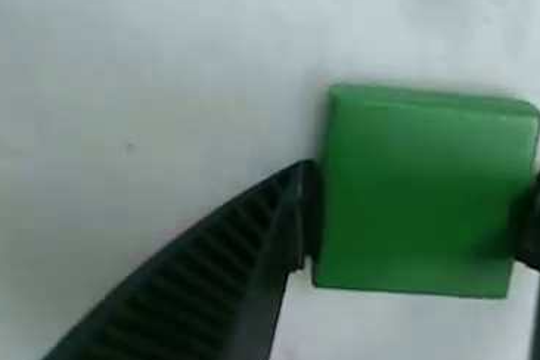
**What's the green square seen at <422, 191>'s width?**
0.036 meters

**Tell me how far into the scene the green square seen at <422, 191> sits, measured from the camera.**
0.108 meters

